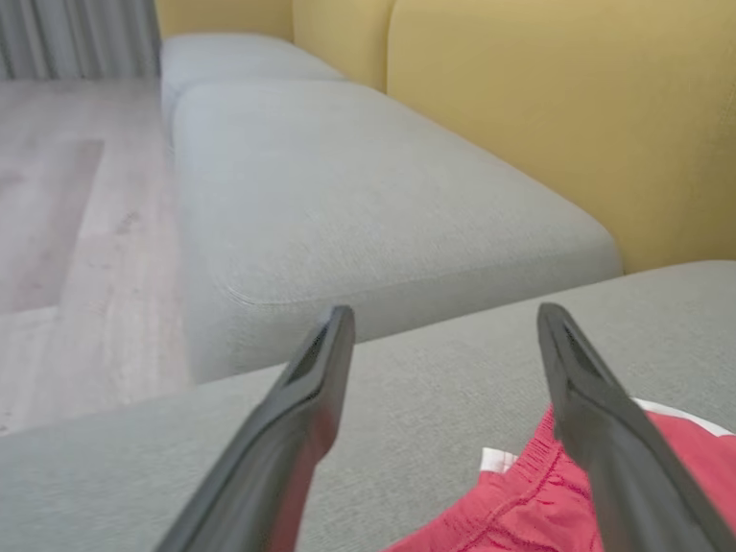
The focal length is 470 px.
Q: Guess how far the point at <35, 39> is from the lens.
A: Somewhere near 2.89 m.
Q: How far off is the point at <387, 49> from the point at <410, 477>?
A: ~1.50 m
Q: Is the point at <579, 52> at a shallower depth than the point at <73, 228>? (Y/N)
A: Y
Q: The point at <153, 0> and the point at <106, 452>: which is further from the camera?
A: I'd go with the point at <153, 0>.
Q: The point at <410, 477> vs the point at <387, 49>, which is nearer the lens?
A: The point at <410, 477> is nearer the lens.
